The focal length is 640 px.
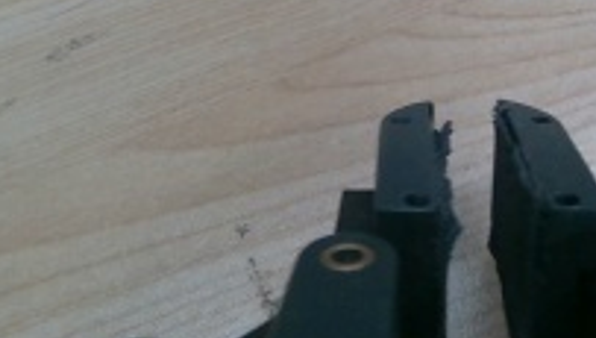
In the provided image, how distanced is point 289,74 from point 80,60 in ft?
0.151

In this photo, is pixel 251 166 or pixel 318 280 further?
pixel 251 166

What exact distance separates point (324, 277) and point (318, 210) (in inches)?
2.13

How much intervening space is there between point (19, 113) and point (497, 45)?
102 mm

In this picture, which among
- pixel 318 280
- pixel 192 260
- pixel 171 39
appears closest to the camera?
pixel 318 280

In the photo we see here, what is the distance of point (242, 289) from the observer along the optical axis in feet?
0.394

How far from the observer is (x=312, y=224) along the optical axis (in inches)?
4.84

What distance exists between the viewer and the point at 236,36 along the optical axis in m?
0.143

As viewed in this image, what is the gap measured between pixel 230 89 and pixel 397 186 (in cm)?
6.5

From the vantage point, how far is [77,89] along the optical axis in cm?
14.3

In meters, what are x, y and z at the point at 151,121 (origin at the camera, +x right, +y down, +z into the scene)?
(-0.029, -0.010, 0.137)

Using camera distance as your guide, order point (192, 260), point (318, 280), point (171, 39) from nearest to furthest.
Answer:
point (318, 280), point (192, 260), point (171, 39)

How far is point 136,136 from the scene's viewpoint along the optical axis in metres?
0.136

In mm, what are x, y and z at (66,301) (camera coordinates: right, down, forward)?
(-41, 23, 124)

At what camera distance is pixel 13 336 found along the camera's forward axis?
0.123 m

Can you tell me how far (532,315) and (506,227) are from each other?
0.048 ft

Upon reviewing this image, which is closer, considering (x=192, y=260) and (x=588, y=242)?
(x=588, y=242)

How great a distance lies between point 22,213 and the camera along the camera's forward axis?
0.133m

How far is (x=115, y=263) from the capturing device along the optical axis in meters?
0.126

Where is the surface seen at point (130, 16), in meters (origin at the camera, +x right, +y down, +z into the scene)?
(-0.037, -0.035, 0.149)

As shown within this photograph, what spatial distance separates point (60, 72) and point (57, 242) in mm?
39

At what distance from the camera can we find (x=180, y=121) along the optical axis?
136 mm

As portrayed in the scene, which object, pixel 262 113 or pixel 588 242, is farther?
pixel 262 113
